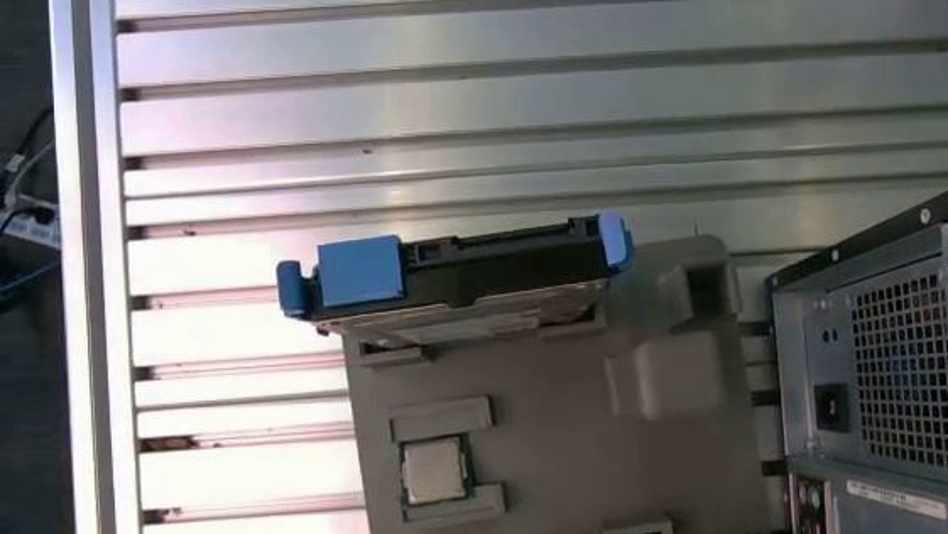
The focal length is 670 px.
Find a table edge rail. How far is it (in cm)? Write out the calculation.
Location: (76, 370)
Endpoints: (66, 354), (131, 351)
Size in pixels = √((131 - 66)² + (354 - 351)²) = 65 px
Real size ≈ 3.5 cm
Distance from the camera = focal length · real size / size in pixels = 670 · 3.5 / 65 = 36.1 cm
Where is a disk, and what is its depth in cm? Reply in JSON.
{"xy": [455, 267], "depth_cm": 22.2}
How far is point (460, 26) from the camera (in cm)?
38.4
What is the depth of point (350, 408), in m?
0.37
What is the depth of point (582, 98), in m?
0.38
